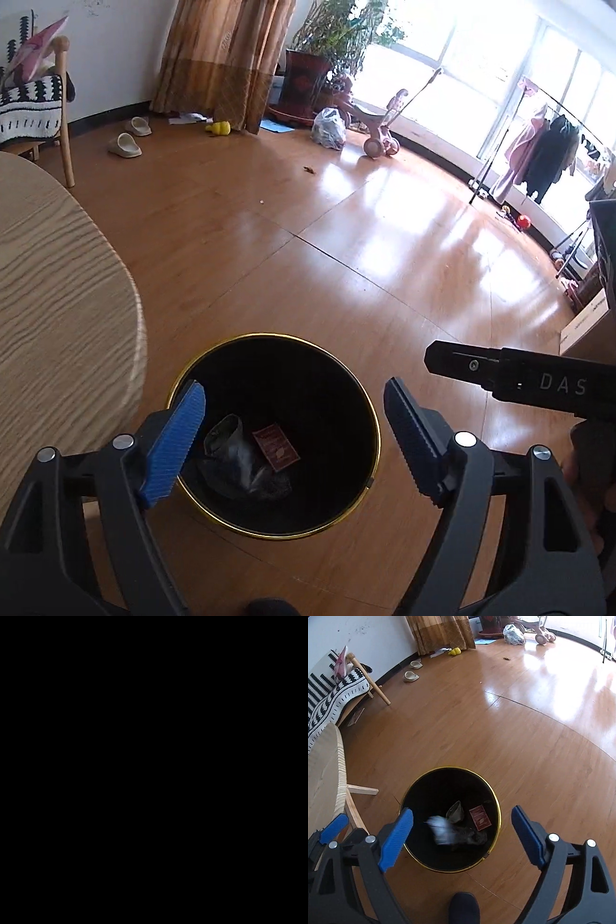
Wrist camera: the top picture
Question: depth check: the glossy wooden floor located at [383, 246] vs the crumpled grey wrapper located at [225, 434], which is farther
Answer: the glossy wooden floor

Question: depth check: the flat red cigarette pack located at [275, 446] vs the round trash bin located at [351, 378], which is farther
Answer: the flat red cigarette pack

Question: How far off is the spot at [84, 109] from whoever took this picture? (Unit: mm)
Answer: ~1065 millimeters

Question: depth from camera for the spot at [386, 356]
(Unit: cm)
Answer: ~74.6 centimeters

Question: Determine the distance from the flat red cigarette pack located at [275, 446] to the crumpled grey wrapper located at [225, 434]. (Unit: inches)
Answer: ~3.5 inches

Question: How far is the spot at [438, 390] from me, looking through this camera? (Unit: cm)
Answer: ~72.6 centimeters

